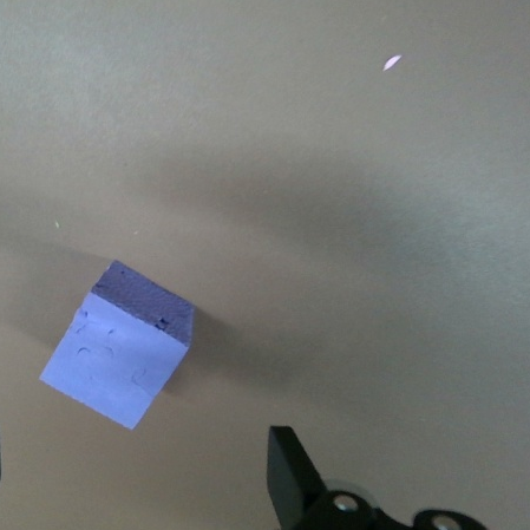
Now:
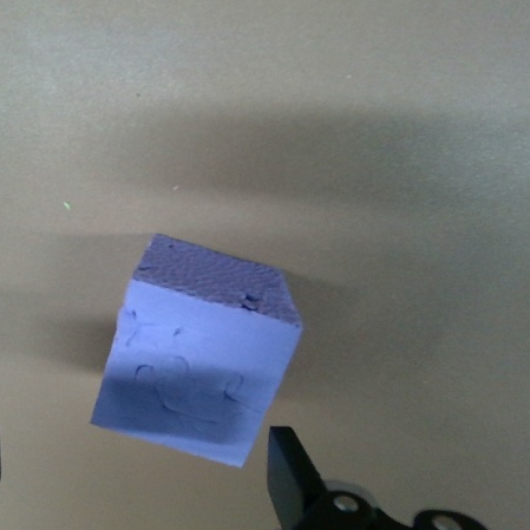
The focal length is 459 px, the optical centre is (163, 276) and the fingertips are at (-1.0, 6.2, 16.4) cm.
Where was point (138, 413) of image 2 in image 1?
[73, 379]
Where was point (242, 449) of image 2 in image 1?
[135, 417]
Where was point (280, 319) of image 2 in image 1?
[176, 339]
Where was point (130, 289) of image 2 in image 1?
[87, 298]
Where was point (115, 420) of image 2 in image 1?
[55, 380]
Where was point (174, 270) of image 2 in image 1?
[119, 291]
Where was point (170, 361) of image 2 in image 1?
[102, 349]
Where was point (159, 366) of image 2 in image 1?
[94, 351]
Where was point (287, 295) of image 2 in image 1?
[189, 324]
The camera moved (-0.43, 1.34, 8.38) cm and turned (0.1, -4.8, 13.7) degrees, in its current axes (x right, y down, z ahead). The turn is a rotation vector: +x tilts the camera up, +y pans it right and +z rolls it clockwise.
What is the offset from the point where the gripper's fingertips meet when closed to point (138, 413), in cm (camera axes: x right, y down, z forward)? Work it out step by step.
In image 1: (73, 379)
Lens distortion: small
With the camera's turn undone = (73, 379) rotated by (-0.1, 4.8, -13.7) degrees = (139, 392)
Disparity in y = 392 - 413 = -21 px
Pixels from centre = 392 - 276 = 116 px
Depth = (focal length * move down - pixels from centre * move ahead) / disparity = (459 * 1.34 - 116 * 8.38) / (-21) = (615.06 - 972.08) / (-21) = -357.02 / (-21) = 17.0 cm
Right of the camera = (x - centre x) * depth / focal length = (138 - 163) * 17.0 / 459 = -0.9 cm
Down from the camera = (y - centre y) * depth / focal length = (413 - 276) * 17.0 / 459 = 5.1 cm
From the fingertips = (right, down, depth) - fingertips = (-0.9, 5.1, 17.0) - (-1.0, 6.2, 16.4) = (0.1, -1.1, 0.6) cm
Would the fingertips close on that exact spot? maybe
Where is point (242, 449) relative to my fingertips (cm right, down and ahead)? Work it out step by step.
In image 1: (135, 417)
Lens distortion: small
With the camera's turn undone = (135, 417) rotated by (-0.1, 4.8, -13.7) degrees = (207, 416)
Disparity in x = 207 - 242 = -35 px
Pixels from centre = 207 - 163 = 44 px
Depth = (focal length * move right - pixels from centre * move ahead) / disparity = (459 * (-0.43) - 44 * 8.38) / (-35) = (-197.37 - 368.72) / (-35) = -566.09 / (-35) = 16.2 cm
Right of the camera = (x - centre x) * depth / focal length = (242 - 163) * 16.2 / 459 = 2.8 cm
Down from the camera = (y - centre y) * depth / focal length = (449 - 276) * 16.2 / 459 = 6.1 cm
From the fingertips = (right, down, depth) - fingertips = (2.8, 6.1, 16.2) - (-1.0, 6.2, 16.4) = (3.8, -0.1, -0.2) cm
Would the fingertips close on that exact spot? maybe
